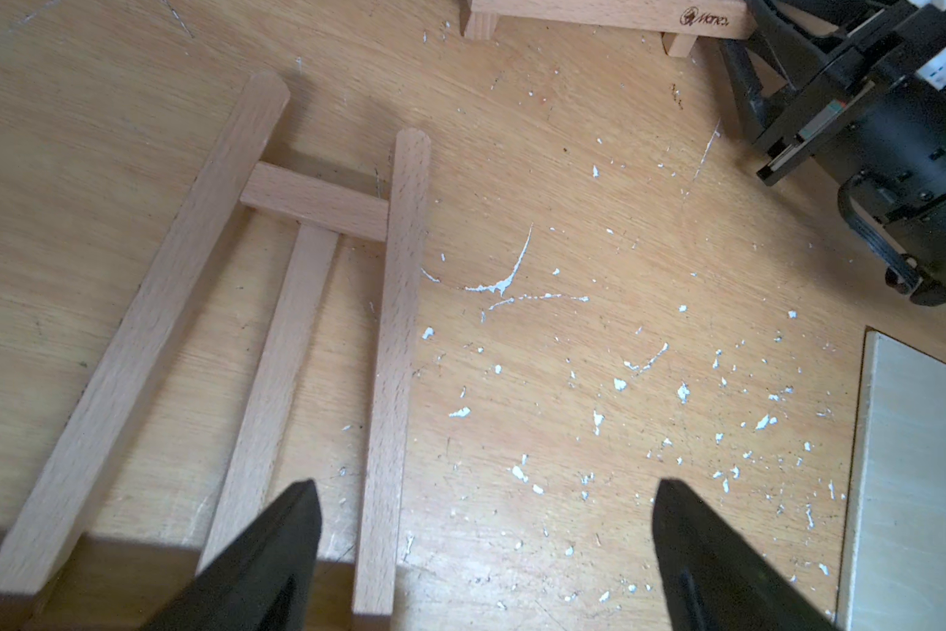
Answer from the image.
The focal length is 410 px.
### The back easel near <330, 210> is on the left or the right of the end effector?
left

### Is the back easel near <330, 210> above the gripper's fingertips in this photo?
yes

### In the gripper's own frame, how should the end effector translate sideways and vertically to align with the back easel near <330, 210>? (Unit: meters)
0.068 to the left; 0.024 up

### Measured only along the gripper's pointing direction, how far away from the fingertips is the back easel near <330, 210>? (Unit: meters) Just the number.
0.121

